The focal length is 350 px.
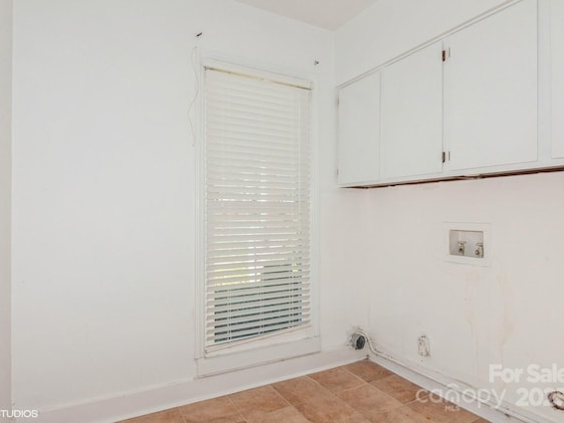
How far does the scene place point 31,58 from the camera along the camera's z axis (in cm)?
188

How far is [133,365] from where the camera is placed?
6.96 ft

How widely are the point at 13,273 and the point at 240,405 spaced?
153 cm

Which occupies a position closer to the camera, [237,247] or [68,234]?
[68,234]

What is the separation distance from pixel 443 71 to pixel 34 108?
7.58 feet

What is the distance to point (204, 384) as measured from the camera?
2306 millimetres

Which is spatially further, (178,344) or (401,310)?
(401,310)

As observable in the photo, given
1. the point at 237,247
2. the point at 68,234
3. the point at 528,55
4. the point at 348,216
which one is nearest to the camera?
the point at 528,55

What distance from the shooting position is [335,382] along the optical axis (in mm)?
2536

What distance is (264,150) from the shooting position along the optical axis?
8.42 ft

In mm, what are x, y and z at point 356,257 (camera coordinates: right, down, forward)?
(632, 388, 2979)

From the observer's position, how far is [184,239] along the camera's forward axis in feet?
7.50

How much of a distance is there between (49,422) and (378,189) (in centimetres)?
267

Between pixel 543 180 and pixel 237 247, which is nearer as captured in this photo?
pixel 543 180

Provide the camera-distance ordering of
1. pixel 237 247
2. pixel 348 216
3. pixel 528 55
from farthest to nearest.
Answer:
pixel 348 216
pixel 237 247
pixel 528 55

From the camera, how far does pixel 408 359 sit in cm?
259

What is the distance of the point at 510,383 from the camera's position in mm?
2002

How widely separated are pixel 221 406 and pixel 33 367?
1.10m

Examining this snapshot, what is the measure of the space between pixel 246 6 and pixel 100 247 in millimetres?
1933

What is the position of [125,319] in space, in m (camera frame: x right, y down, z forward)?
(-0.95, 0.66, 2.11)

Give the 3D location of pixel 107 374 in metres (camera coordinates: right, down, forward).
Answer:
(-1.04, 0.97, 2.05)

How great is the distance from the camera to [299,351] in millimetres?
2666

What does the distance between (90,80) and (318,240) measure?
190 centimetres
